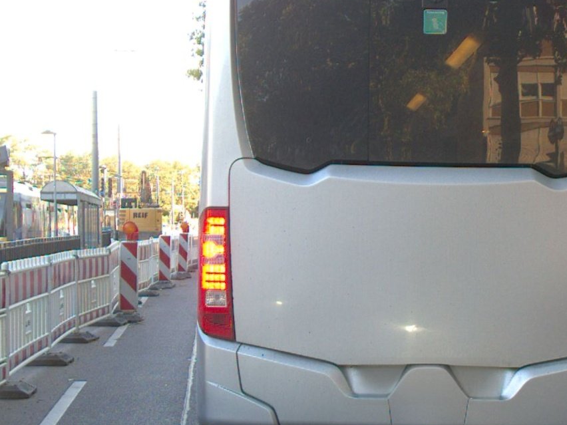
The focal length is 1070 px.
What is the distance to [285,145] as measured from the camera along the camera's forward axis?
221 inches

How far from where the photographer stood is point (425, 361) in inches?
223

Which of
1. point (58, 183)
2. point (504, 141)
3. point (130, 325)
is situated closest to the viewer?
point (504, 141)

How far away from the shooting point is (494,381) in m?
5.72

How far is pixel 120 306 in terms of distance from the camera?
53.5ft

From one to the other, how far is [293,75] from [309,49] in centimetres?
16

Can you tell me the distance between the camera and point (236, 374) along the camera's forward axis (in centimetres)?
569

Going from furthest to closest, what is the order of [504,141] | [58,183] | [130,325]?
[58,183] → [130,325] → [504,141]

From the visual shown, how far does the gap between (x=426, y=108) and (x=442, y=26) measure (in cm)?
43

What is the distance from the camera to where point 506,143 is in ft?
18.5

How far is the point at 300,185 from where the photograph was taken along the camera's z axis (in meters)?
5.70

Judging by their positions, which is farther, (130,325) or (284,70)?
(130,325)

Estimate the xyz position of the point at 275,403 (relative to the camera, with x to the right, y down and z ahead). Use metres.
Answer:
(-0.04, 0.96, 5.66)

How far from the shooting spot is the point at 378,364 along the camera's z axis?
5.69m

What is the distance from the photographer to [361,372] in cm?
571

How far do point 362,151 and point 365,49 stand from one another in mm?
515

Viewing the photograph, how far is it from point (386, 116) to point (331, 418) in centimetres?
156

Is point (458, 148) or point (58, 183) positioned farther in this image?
point (58, 183)

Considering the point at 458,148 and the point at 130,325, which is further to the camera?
the point at 130,325

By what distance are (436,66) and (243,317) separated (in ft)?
5.37

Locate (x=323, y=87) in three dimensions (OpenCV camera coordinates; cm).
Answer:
(22, -63, 570)

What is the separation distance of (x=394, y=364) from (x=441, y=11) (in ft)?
5.93

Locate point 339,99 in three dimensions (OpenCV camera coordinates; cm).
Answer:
(30, -57, 569)
